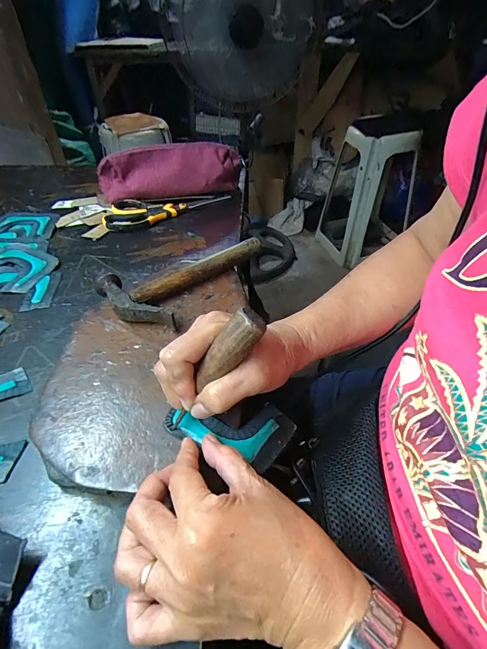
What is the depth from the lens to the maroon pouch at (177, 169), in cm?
58.6
